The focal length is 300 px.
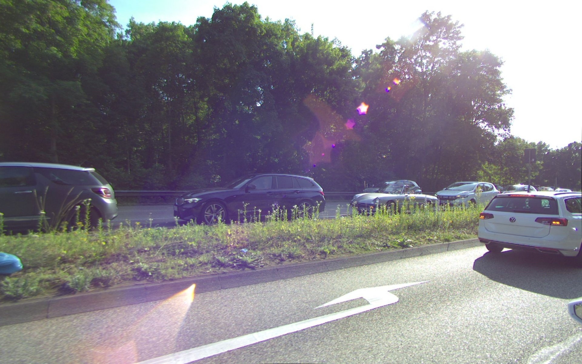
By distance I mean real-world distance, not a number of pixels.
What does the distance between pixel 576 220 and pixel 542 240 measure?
4.50ft

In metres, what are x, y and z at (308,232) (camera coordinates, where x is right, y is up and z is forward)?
(0.35, -1.05, 6.72)

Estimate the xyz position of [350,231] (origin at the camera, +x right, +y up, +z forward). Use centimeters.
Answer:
(141, -112, 732)

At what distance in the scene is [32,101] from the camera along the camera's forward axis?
656 inches

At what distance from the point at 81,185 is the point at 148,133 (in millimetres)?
22345

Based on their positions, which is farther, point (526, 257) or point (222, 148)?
point (222, 148)

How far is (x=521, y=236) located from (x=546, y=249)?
877 millimetres

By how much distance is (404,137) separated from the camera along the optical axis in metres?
33.2

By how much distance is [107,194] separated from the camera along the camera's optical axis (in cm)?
670

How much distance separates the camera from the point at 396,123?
30.7m

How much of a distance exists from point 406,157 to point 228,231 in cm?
3336

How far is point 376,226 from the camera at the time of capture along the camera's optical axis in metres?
7.91

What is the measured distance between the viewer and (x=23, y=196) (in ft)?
18.7

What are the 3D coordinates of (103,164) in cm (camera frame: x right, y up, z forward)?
(-1128, 113, 1770)

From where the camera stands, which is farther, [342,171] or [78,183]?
[342,171]

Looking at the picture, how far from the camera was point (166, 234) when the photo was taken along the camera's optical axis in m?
5.25

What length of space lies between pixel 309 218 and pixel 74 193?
209 inches

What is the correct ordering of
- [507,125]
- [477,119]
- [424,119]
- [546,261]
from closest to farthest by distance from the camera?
1. [546,261]
2. [424,119]
3. [477,119]
4. [507,125]

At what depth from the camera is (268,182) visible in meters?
9.15

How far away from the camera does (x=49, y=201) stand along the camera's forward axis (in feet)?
19.5

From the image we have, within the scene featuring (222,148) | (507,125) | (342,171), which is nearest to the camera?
(222,148)

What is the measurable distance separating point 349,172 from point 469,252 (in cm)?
2131

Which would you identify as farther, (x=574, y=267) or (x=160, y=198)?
(x=160, y=198)
